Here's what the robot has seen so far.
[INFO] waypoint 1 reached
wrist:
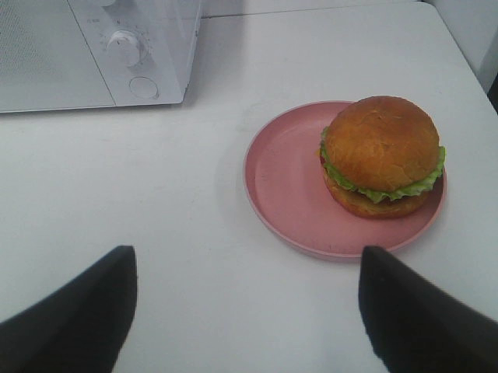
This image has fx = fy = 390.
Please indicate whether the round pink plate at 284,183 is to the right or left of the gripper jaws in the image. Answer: right
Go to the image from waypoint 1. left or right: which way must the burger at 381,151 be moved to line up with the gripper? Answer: left
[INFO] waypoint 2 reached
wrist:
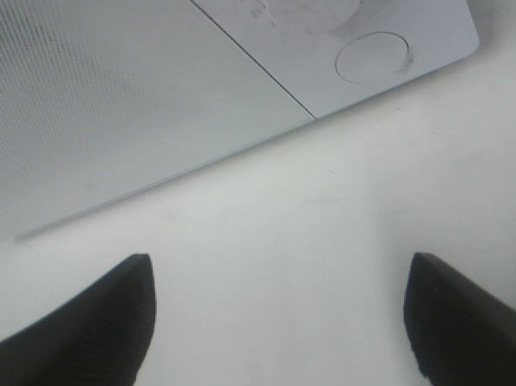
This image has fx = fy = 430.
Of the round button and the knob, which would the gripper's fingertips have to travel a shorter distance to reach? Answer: knob
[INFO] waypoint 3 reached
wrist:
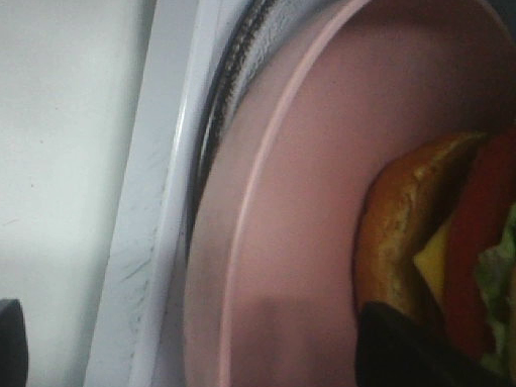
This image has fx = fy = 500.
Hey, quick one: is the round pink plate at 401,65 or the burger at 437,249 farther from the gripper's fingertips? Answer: round pink plate
